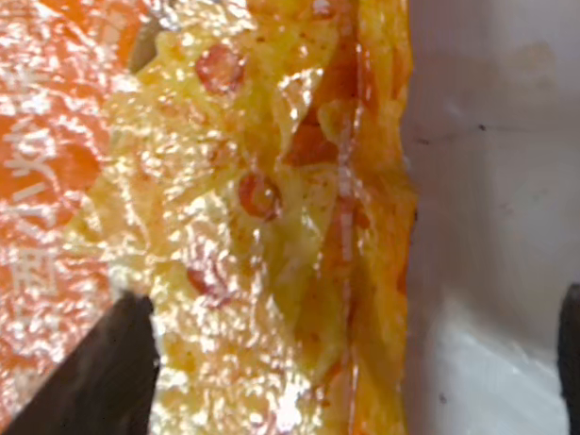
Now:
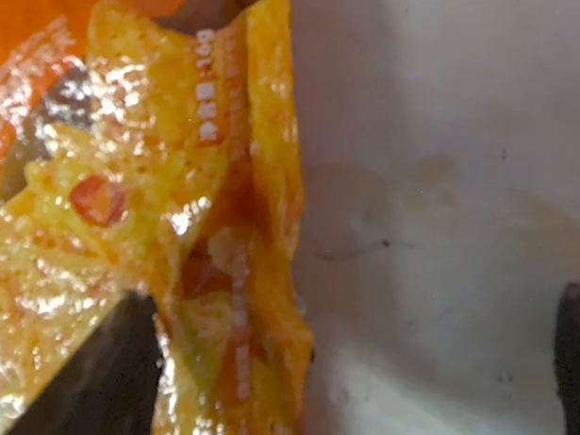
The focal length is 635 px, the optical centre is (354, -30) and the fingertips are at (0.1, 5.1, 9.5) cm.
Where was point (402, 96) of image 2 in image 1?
out of view
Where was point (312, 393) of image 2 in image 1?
[407, 272]
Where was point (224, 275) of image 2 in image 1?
[332, 146]
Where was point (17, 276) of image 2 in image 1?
[144, 142]
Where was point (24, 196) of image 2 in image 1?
[154, 65]
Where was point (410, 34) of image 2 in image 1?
out of view
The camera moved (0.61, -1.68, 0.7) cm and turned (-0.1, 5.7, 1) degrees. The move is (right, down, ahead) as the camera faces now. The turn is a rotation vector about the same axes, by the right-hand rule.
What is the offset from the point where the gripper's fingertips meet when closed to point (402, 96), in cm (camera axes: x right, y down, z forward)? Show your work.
Same point in image 1: out of view, so can't triangulate
Depth ≈ 10.0 cm
Right of the camera = (x − centre x) × depth ÷ focal length = (402 − 354) × 10.0 ÷ 635 = 0.8 cm
Down from the camera = (y − centre y) × depth ÷ focal length = (96 − (-30)) × 10.0 ÷ 635 = 2.0 cm
From the fingertips = (right, down, depth) − fingertips = (0.8, 2.0, 10.0) − (0.1, 5.1, 9.5) = (0.7, -3.1, 0.5) cm
Between the fingers? no
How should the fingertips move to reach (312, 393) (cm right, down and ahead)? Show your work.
Same point in image 1: (407, 272)
Lens distortion: small
Without the rotation = (407, 272) rotated by (0.1, -5.7, -1) degrees = (349, 269)
Shift in y = 269 − 393 = -124 px
Pixels from centre = 269 − (-30) = 299 px
Depth = (focal length × move down − pixels from centre × move ahead) ÷ shift = (635 × (-1.68) − 299 × 0.7) ÷ (-124) = (-1066.8 − 209.3) ÷ (-124) = -1276.1 ÷ (-124) = 10.3 cm
Right of the camera ≈ -0.7 cm
Down from the camera ≈ 6.4 cm
From the fingertips = (right, down, depth) − fingertips = (-0.7, 6.4, 10.3) − (0.1, 5.1, 9.5) = (-0.8, 1.3, 0.8) cm
Between the fingers? maybe
